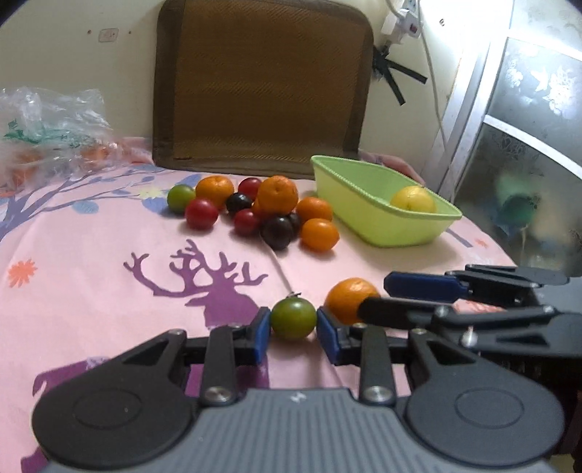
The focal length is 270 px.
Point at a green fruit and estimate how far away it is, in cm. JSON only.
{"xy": [294, 317], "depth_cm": 14.5}
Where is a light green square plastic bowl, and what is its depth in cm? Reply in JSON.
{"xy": [358, 189], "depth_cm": 26.2}
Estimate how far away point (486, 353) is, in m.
0.08
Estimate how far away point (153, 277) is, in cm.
17.4
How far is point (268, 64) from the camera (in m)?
0.37
